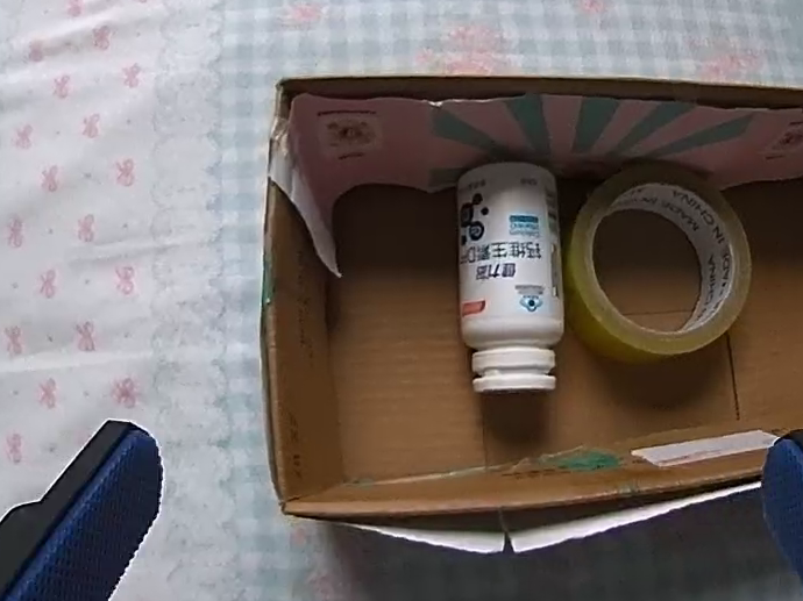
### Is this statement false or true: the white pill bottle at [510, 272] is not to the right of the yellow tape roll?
true

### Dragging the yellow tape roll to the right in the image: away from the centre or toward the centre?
away from the centre

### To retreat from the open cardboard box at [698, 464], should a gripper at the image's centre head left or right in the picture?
left

